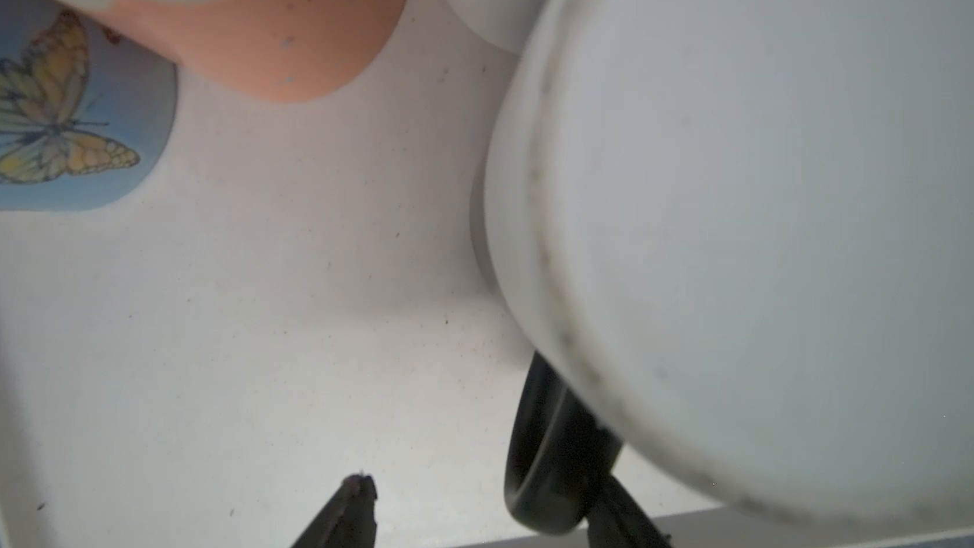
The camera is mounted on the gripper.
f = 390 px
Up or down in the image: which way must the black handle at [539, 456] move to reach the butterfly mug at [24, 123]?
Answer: up
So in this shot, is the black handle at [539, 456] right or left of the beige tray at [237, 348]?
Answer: right
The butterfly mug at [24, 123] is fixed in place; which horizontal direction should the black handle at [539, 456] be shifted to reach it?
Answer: left
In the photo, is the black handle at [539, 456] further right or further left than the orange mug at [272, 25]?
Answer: right
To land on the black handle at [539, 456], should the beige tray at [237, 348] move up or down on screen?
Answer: down
